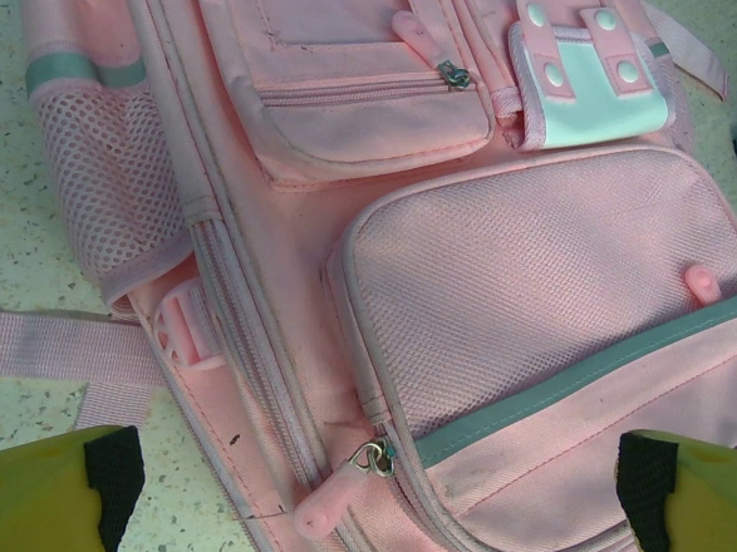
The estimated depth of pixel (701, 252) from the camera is 9.6 in.
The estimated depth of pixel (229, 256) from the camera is 6.5 in.
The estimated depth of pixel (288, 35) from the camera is 7.3 in.
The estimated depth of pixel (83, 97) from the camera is 6.9 in.
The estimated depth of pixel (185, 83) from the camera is 6.7 in.
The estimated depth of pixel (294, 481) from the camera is 6.5 in.
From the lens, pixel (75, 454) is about 3.0 in away.
